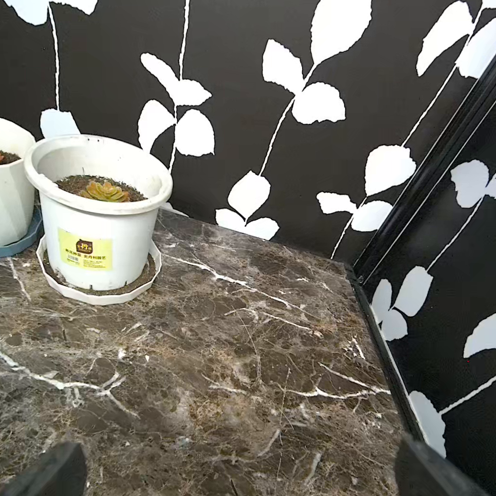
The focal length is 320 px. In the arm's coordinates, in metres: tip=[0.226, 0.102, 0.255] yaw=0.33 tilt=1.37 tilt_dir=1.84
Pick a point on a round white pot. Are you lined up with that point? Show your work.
Round white pot: at (98, 235)
Going straight down, the gripper lands: below the image
Error right in the image ≈ -0.128 m
Error up in the image ≈ 0.275 m
Image right, in the arm's axes = (cos(yaw), sin(yaw)) = (cos(0.33), sin(0.33)) = (0.946, 0.324)
Image up, in the arm's axes = (-sin(yaw), cos(yaw)) = (-0.324, 0.946)
Move = error right × image right + error up × image up = -0.128 × (0.946, 0.324) + 0.275 × (-0.324, 0.946) = (-0.210, 0.219) m
Goal = tip + move = (0.226, 0.102) + (-0.210, 0.219) = (0.016, 0.321) m
Distance to move = √((-0.210)² + 0.219²) = 0.303 m
Lined up (within 0.02 m)? 0.303 ≥ 0.02, so no
